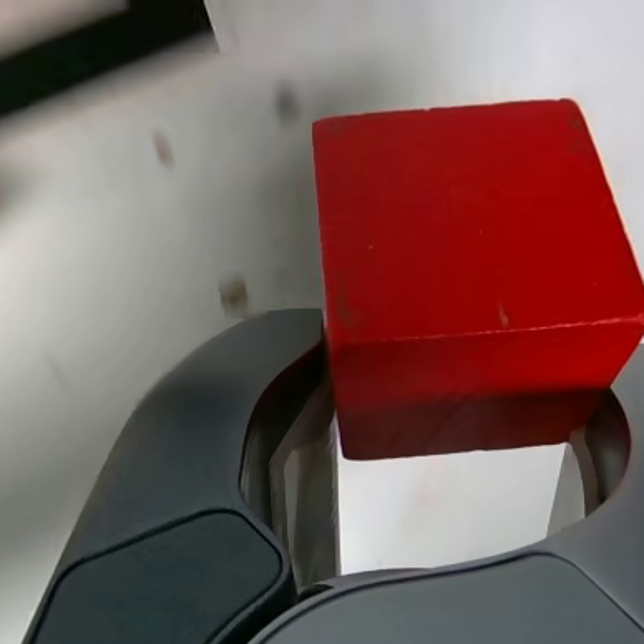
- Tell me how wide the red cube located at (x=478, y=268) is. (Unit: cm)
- Around 3.9 centimetres
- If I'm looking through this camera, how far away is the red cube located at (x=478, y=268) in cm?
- Around 8.2 centimetres
